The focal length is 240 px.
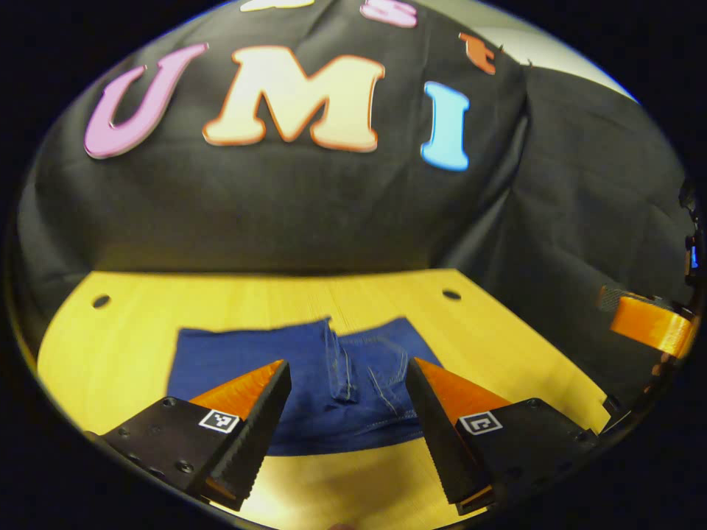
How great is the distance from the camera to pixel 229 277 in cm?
46.6

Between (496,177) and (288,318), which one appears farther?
(496,177)

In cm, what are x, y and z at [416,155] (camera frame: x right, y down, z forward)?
(14.3, -28.6, 47.4)

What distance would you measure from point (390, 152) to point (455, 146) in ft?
0.629

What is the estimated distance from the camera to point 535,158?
52.4cm

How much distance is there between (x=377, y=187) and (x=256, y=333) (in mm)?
404

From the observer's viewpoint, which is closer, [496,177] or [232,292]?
[232,292]

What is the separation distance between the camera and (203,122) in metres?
0.283

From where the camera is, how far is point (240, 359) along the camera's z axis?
27.1 cm

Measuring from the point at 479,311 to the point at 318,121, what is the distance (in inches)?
22.94

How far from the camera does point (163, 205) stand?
0.333 meters

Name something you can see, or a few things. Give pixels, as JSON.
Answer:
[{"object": "blue jeans", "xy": [325, 383]}, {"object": "wooden table", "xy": [127, 346]}]

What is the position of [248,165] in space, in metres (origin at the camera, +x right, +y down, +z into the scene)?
(-0.195, -0.212, 0.372)

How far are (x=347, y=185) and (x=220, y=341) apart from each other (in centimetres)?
40.5

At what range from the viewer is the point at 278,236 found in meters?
0.474

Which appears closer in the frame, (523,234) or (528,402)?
(528,402)

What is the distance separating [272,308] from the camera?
0.404 m

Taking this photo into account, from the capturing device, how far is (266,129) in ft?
1.137
